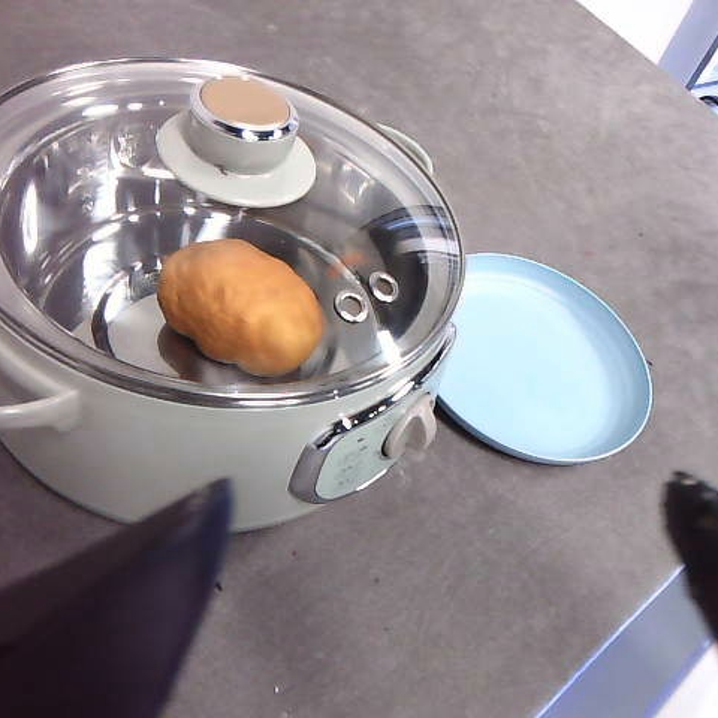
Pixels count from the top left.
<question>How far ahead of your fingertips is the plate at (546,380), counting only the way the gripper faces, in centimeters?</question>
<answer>Close to 37.3cm.</answer>
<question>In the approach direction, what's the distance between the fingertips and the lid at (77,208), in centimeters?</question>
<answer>25.4cm forward.</answer>
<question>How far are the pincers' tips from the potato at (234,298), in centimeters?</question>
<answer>roughly 24.4cm</answer>
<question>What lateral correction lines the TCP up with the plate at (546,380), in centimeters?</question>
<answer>7.3cm to the right or so.</answer>
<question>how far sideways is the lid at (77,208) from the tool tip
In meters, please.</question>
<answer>From here, 0.200m to the left.</answer>
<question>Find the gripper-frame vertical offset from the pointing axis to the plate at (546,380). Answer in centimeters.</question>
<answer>Move 12.8cm down.</answer>
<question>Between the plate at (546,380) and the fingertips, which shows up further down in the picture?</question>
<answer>In the picture, the fingertips appear further down.</answer>
